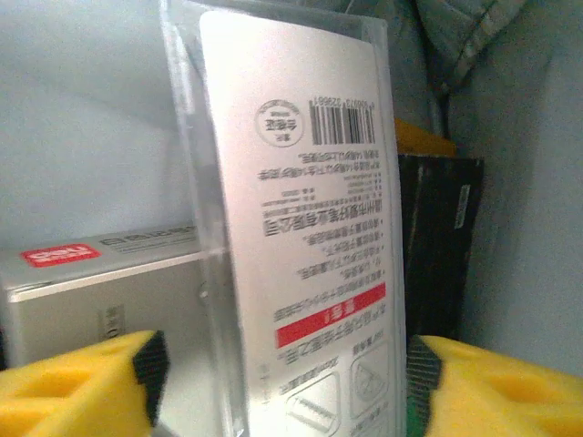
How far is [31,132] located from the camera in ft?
0.453

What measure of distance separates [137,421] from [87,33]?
6.13 inches

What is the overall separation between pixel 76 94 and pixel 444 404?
0.170 m

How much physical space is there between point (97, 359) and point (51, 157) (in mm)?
103

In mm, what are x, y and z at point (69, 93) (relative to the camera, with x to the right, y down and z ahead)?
(-90, -54, 148)

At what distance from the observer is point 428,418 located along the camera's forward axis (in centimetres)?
8.4

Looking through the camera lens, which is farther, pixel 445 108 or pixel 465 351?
pixel 445 108

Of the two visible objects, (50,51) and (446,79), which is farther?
(446,79)

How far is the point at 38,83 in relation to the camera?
0.140 m

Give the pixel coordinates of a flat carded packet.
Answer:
(301, 228)

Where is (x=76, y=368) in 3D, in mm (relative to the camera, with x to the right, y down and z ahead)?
(-42, 29, 71)

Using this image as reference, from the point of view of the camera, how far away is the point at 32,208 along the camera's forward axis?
13.8 centimetres

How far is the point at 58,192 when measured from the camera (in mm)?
144

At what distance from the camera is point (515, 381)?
0.071 meters

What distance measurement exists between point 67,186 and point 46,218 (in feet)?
0.050

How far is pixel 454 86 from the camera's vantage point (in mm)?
260

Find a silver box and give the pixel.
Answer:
[110, 283]

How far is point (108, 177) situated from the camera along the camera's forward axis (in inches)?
6.23

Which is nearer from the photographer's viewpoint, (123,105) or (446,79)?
(123,105)
